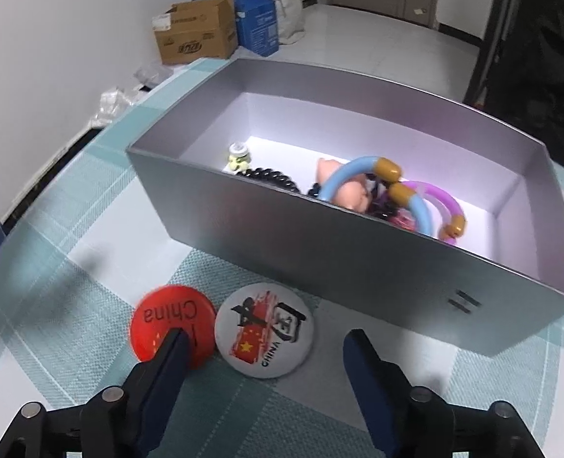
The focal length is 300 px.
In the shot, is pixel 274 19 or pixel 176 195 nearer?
pixel 176 195

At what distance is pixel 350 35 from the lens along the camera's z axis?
1434 mm

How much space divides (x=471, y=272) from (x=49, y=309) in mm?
199

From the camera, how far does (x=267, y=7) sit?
1.03 m

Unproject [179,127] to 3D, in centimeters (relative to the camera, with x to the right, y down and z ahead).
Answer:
(-4.9, -4.9, 13.4)

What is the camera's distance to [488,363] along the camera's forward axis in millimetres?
108

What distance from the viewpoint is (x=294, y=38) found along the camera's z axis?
1354mm

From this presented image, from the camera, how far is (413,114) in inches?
5.63

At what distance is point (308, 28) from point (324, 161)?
1798mm

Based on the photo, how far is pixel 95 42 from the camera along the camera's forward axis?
0.72 metres

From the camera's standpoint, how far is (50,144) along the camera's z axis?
29.48 inches

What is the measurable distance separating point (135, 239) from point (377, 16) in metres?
2.40

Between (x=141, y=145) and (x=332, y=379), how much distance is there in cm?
12.6

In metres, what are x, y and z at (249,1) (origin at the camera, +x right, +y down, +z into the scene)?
(-0.118, -0.954, 0.986)

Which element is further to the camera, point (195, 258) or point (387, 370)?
point (195, 258)

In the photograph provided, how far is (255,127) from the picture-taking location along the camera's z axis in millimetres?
196

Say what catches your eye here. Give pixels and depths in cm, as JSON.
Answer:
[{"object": "checked table", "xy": [74, 229], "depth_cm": 16.3}, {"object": "white China badge", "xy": [263, 336], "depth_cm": 11.8}, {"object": "red China badge", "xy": [170, 319], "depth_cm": 12.3}, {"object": "grey open box", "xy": [358, 253], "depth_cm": 9.6}]

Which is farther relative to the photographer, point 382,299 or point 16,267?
point 16,267
